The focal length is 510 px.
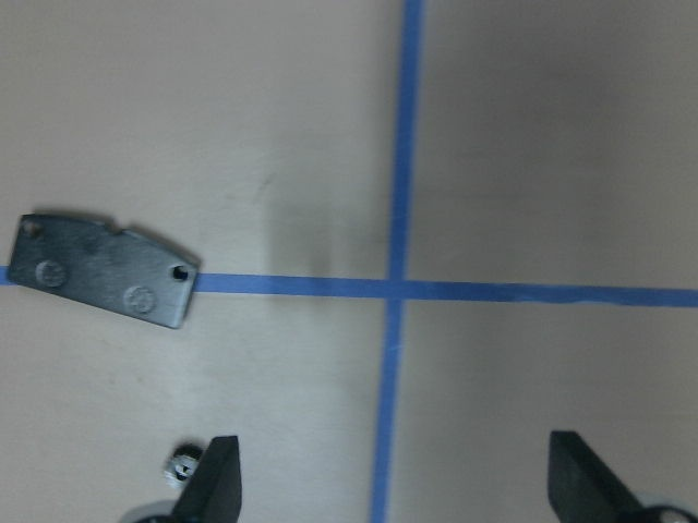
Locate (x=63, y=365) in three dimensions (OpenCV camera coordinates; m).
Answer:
(-0.153, 0.054, 0.268)

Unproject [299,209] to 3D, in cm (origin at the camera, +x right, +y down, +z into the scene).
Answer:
(-2.7, -2.8, 25.9)

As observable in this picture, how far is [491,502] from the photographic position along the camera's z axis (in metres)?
0.289

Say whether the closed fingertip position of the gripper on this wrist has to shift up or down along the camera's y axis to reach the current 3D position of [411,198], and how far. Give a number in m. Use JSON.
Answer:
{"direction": "up", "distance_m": 0.091}

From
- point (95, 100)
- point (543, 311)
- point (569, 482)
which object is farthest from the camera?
point (543, 311)

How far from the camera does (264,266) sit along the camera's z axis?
0.263 meters

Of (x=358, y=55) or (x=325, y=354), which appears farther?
(x=325, y=354)

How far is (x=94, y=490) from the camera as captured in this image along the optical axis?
28.0 cm

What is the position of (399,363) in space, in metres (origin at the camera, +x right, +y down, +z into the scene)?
(0.026, 0.054, 0.274)

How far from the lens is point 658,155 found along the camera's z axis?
0.259 metres

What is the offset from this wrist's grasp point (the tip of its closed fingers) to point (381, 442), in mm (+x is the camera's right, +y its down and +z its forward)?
(4, 42, 121)

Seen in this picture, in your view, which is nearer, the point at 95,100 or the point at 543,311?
the point at 95,100

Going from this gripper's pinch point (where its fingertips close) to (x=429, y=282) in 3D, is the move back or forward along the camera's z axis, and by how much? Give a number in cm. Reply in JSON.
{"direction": "forward", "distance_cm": 10.7}

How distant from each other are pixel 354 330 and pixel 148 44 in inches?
6.90

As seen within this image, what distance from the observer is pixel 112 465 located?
27.8 cm

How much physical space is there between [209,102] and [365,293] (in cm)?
12.4

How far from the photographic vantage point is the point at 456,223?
262 mm

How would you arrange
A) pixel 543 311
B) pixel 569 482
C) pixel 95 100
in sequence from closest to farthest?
pixel 569 482 < pixel 95 100 < pixel 543 311

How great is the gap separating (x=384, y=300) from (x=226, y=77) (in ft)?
0.449

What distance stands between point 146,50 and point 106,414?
19.0 cm

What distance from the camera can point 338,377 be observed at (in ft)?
0.899

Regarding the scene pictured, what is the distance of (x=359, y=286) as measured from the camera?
0.266 m

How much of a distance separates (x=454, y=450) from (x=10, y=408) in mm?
243

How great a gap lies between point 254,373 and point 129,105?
150 millimetres

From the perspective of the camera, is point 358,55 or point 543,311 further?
point 543,311

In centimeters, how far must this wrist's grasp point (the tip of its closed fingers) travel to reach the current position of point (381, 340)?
11.2

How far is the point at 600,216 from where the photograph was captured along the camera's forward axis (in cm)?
26.4
